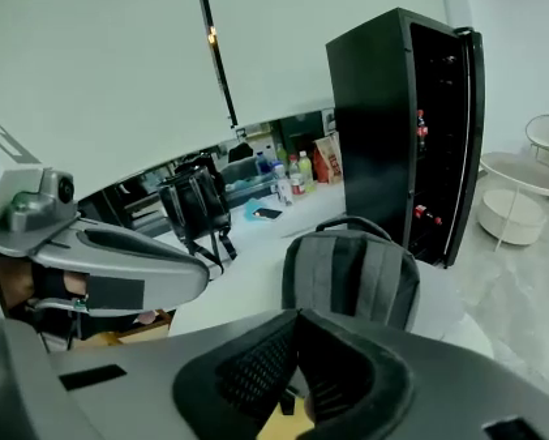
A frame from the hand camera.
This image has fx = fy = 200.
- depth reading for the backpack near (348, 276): 341 mm
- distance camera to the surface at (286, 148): 1288 mm
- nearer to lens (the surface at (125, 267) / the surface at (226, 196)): the surface at (125, 267)
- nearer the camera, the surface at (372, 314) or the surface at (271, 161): the surface at (372, 314)
